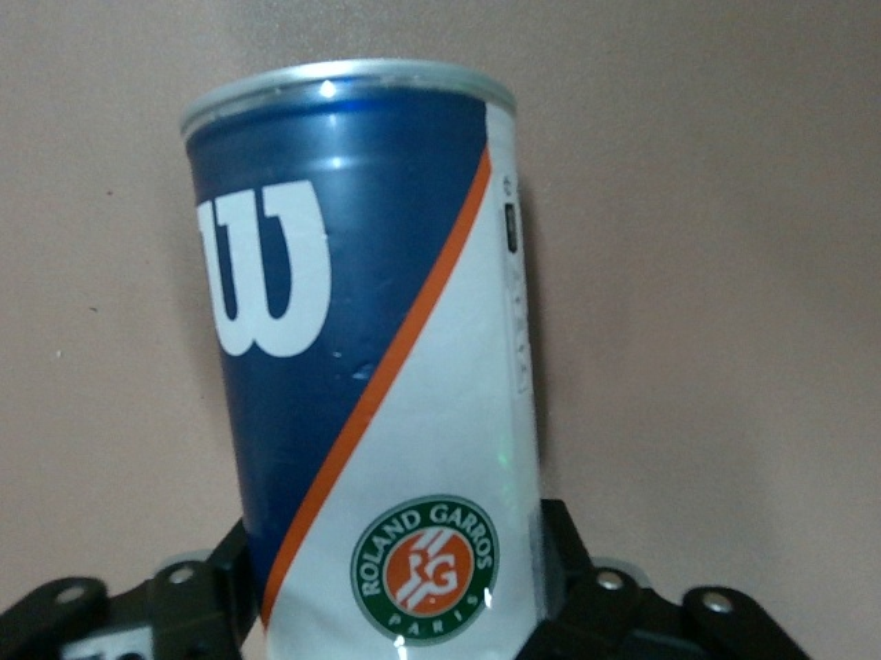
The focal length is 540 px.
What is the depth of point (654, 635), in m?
0.102
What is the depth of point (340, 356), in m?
0.099
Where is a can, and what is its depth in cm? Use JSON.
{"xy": [355, 179], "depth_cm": 9.4}
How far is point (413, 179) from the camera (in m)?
0.096
